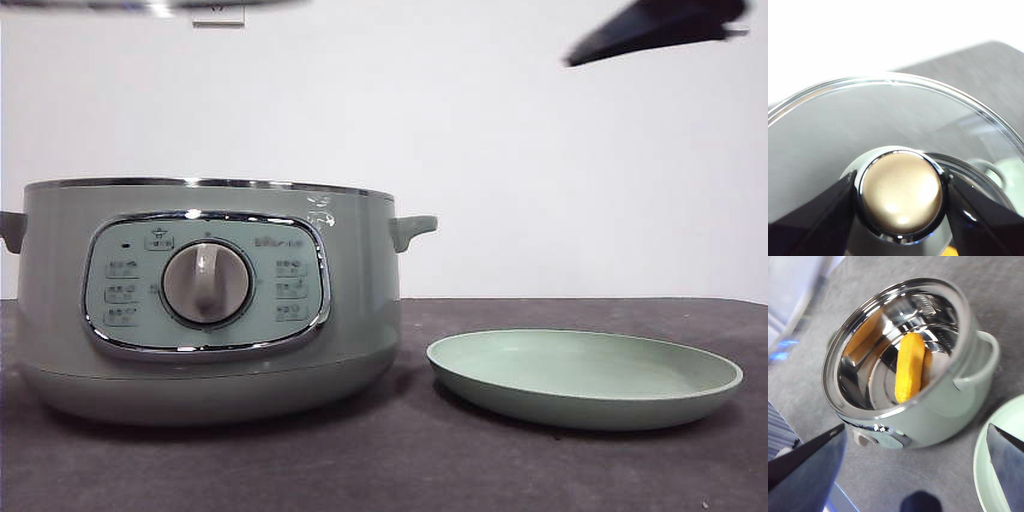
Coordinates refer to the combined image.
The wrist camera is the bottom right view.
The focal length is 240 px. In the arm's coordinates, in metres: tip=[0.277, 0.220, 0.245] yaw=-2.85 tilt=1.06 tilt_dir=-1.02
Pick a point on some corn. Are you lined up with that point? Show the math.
Corn: at (908, 367)
Spot straight below the gripper: (988, 502)
Error right in the picture ≈ -0.077 m
Error up in the picture ≈ 0.180 m
Picture right, in the arm's axes = (cos(yaw), sin(yaw)) = (cos(-2.85), sin(-2.85)) = (-0.958, -0.287)
Picture up, in the arm's axes = (-sin(yaw), cos(yaw)) = (0.287, -0.958)
Move = error right · picture right + error up · picture up = -0.077 · (-0.958, -0.287) + 0.180 · (0.287, -0.958) = (0.125, -0.150) m
Goal = tip + move = (0.277, 0.220) + (0.125, -0.150) = (0.402, 0.070) m
Distance to move = √(0.125² + (-0.150)²) = 0.195 m
Lined up (within 0.02 m)? 0.195 ≥ 0.02, so no
